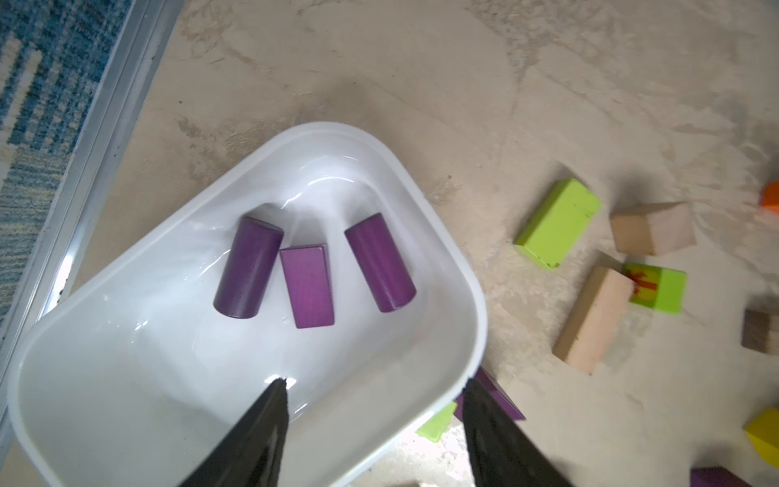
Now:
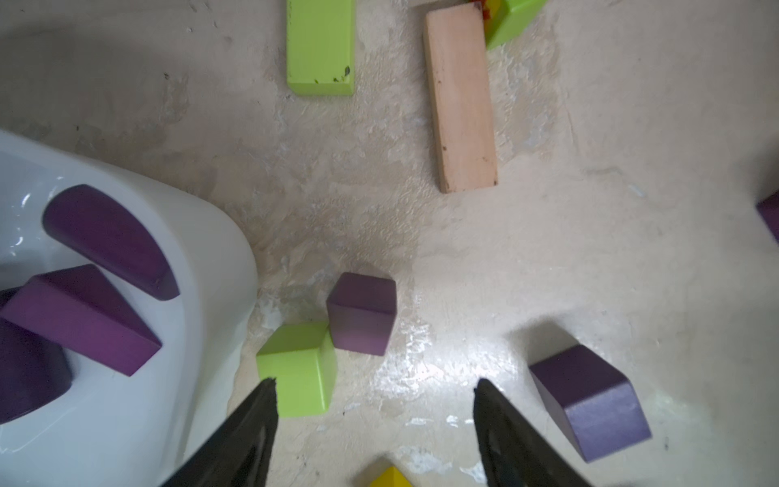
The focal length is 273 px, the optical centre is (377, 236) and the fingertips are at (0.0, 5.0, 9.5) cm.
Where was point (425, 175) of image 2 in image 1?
[549, 337]
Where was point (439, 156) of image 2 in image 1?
[568, 337]
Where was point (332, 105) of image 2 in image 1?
[527, 264]
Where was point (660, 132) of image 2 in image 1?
[670, 400]
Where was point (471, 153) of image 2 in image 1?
[588, 351]
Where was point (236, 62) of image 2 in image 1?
[492, 202]
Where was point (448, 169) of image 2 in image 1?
[572, 350]
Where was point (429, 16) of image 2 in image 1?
[610, 270]
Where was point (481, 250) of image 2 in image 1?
[552, 398]
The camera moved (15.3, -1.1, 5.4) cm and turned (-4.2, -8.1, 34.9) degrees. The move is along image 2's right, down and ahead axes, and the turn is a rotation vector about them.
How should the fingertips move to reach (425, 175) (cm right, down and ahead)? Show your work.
Same point in image 1: (549, 337)
Lens distortion: small
With the camera's turn undone = (549, 337) rotated by (4.2, 8.1, -34.9) degrees = (630, 186)
Shift in x = 630 - 425 = 205 px
Pixels from centre = 630 - 377 = 253 px
Depth = (focal length * move right - pixels from centre * move ahead) / shift = (273 * 15.3 - 253 * 5.4) / 205 = (4176.9 - 1366.2) / 205 = 2810.7 / 205 = 13.7 cm
Right of the camera ≈ 2.4 cm
Down from the camera ≈ -2.8 cm
Offset = (right, down, depth) - fingertips = (2.4, -2.8, 13.7) - (0.0, 5.0, 9.5) = (2.4, -7.8, 4.2) cm
Between the fingers? no
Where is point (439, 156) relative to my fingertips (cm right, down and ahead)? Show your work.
Same point in image 1: (568, 337)
Lens distortion: small
With the camera's turn undone = (568, 337) rotated by (4.2, 8.1, -34.9) degrees = (650, 174)
Shift in x = 650 - 439 = 211 px
Pixels from centre = 650 - 377 = 273 px
Depth = (focal length * move right - pixels from centre * move ahead) / shift = (273 * 15.3 - 273 * 5.4) / 211 = (4176.9 - 1474.2) / 211 = 2702.7 / 211 = 12.8 cm
Right of the camera ≈ 2.9 cm
Down from the camera ≈ -3.5 cm
Offset = (right, down, depth) - fingertips = (2.9, -3.5, 12.8) - (0.0, 5.0, 9.5) = (2.9, -8.5, 3.3) cm
Between the fingers? no
